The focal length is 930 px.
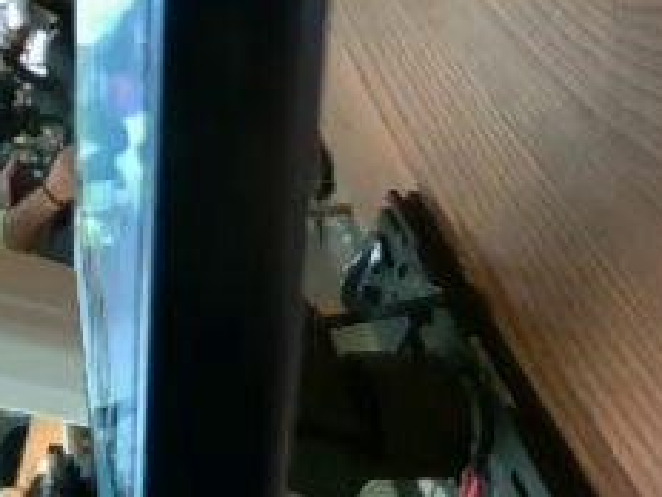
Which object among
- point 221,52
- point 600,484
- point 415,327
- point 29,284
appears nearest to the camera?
point 221,52

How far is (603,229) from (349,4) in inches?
12.74

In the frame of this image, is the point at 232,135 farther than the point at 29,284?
No

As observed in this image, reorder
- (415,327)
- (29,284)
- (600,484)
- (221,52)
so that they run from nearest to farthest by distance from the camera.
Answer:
(221,52), (29,284), (600,484), (415,327)

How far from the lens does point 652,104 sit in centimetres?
43.0

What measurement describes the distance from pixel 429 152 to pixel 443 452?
0.202 m

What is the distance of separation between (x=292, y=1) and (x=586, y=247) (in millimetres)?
435

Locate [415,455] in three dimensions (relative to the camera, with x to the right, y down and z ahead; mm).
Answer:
(36, 96, 456)

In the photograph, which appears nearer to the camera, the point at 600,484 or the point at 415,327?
the point at 600,484

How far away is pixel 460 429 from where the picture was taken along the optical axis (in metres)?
0.468

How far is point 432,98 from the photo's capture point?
592 mm

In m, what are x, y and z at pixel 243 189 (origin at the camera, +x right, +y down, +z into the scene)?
(-0.005, -0.003, 0.047)

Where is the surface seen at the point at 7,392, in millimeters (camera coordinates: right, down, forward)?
(-127, 57, 352)

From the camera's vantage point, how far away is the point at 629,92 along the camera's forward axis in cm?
44.3

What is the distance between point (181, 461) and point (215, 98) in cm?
2.0

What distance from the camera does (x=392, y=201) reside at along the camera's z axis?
0.591m

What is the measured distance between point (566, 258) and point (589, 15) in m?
0.116

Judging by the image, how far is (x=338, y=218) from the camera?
0.695 metres

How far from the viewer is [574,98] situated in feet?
1.560

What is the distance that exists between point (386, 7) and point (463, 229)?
0.618ft

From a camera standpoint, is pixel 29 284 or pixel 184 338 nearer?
pixel 184 338

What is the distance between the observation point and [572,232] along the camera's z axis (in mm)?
471

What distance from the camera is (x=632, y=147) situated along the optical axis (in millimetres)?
440
